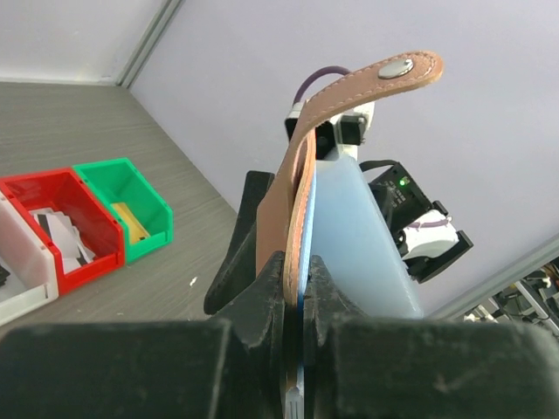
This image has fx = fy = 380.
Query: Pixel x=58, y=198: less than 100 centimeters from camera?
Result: yes
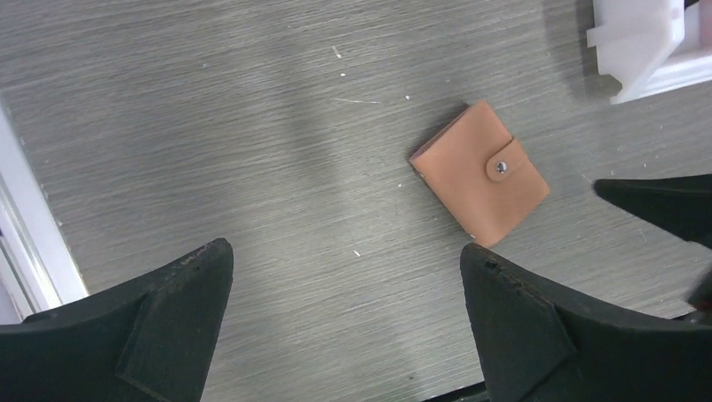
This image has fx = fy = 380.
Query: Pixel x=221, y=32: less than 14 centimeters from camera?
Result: no
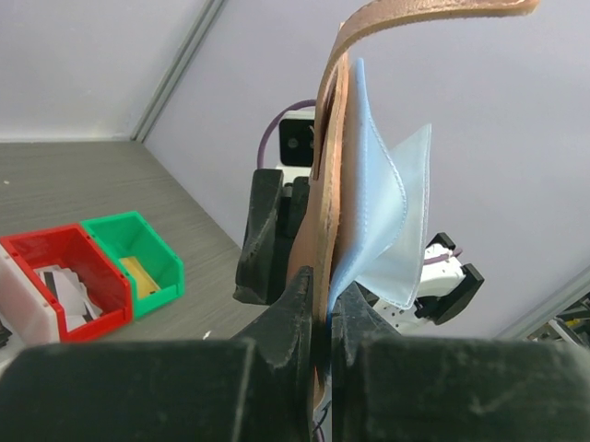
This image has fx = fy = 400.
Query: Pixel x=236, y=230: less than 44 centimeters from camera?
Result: no
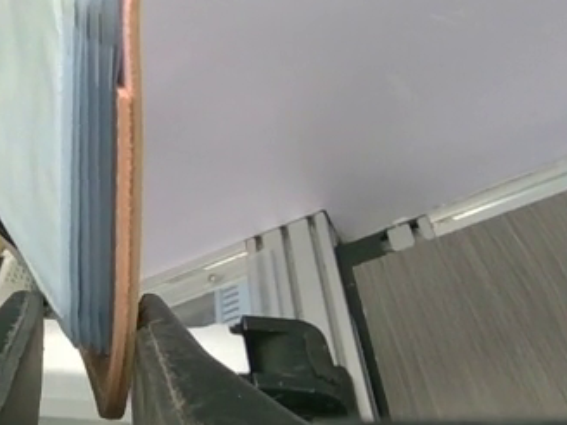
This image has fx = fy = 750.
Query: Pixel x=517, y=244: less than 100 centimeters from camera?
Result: yes
